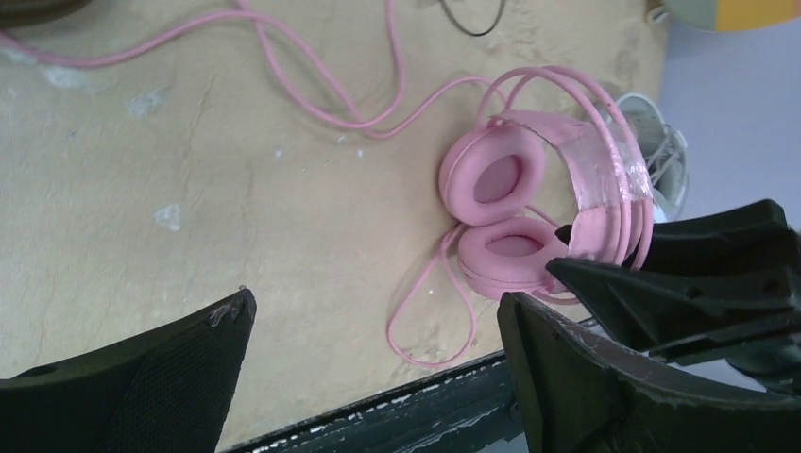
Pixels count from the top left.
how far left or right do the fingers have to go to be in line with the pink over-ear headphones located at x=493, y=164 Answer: Right: 8.9 centimeters.
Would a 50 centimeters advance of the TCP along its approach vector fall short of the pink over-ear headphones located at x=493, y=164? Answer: No.
